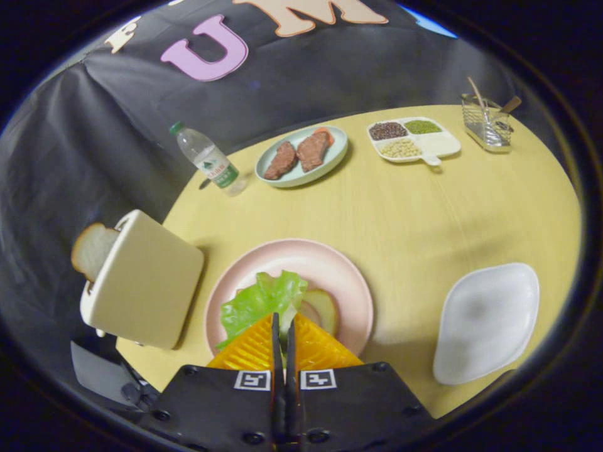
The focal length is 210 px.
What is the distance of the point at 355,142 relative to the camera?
1.324ft

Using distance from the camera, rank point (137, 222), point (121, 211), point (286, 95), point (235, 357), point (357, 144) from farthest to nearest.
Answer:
point (121, 211) > point (286, 95) > point (357, 144) > point (137, 222) > point (235, 357)

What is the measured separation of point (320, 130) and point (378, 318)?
1.496ft

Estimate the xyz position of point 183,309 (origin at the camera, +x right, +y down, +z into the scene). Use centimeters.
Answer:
(-19.5, 15.9, 27.7)

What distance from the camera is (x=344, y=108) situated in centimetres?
54.1

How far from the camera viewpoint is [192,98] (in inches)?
20.29

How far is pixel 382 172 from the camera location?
1.036ft

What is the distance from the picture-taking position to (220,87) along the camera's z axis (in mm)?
489

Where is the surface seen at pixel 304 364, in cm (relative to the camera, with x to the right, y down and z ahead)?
(0.3, 7.6, 7.8)

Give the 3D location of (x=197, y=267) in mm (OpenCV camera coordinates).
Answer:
(-184, 83, 327)

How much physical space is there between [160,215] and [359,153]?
0.807m

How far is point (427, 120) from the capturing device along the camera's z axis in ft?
1.087

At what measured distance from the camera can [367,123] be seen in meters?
0.442

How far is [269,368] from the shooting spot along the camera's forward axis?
0.237 feet

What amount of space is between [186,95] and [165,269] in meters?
0.690

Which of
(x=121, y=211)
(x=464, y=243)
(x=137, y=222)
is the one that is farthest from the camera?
(x=121, y=211)

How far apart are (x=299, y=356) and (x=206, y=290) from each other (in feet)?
0.923

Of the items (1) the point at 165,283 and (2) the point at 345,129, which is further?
(2) the point at 345,129

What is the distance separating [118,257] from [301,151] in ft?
1.325

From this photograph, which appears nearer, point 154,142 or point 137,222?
point 137,222

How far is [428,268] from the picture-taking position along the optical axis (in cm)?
19.7

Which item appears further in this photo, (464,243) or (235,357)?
(464,243)

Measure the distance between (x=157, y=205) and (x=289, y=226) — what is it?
0.716 meters
